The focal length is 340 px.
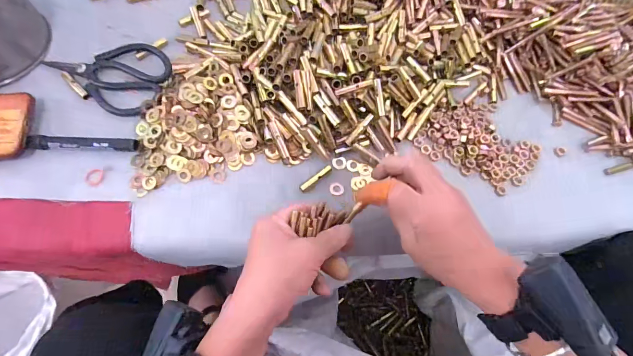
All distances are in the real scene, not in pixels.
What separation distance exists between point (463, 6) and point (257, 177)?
0.357 metres

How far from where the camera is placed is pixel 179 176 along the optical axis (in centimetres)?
37.3

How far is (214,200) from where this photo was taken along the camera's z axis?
0.375 meters

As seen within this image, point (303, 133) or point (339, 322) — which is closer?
point (303, 133)

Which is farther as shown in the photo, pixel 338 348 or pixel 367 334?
pixel 367 334

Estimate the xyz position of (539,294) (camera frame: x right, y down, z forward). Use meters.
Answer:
(0.163, 0.085, 0.250)

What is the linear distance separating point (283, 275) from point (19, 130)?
1.071 feet

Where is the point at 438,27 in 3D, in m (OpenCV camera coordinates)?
(0.162, -0.201, 0.457)

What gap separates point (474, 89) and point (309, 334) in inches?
14.39

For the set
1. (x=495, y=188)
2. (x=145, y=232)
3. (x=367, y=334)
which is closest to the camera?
(x=145, y=232)

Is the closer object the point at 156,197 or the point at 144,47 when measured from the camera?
the point at 156,197

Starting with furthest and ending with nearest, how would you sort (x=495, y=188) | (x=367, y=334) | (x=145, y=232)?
(x=367, y=334) > (x=495, y=188) > (x=145, y=232)

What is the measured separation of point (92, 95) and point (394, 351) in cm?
58.2

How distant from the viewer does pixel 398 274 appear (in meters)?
0.475

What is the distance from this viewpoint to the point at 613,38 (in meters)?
0.400

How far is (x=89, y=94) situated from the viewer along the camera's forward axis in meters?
0.398

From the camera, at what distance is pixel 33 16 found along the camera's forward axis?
1.321 feet

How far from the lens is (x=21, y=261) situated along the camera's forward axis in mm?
380

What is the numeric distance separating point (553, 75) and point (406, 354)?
0.470 meters

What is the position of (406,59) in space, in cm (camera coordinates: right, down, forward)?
(11.2, -14.8, 42.7)

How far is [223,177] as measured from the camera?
379 mm

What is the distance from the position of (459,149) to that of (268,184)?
0.226 meters

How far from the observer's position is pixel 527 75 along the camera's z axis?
445 millimetres
